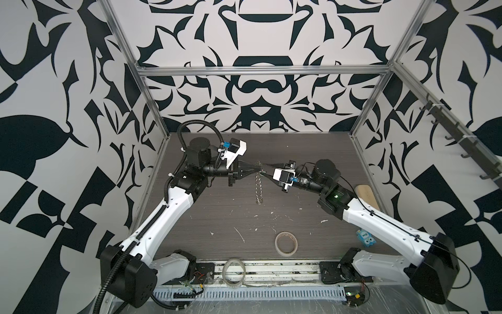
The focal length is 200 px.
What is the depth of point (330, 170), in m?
0.533
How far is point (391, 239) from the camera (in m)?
0.463
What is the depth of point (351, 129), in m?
1.265
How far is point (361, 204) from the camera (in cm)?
52.8
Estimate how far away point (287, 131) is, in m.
1.278
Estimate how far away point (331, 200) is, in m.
0.555
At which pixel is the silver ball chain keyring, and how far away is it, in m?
(259, 195), 0.655 m
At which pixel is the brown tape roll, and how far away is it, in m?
(279, 251), 0.792 m
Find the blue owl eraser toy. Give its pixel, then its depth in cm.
(368, 240), 82.3 cm
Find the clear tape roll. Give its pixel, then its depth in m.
(224, 267), 0.728 m
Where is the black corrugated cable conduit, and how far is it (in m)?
(160, 212), 0.463 m
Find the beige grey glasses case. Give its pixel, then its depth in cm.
(363, 191), 93.5 cm
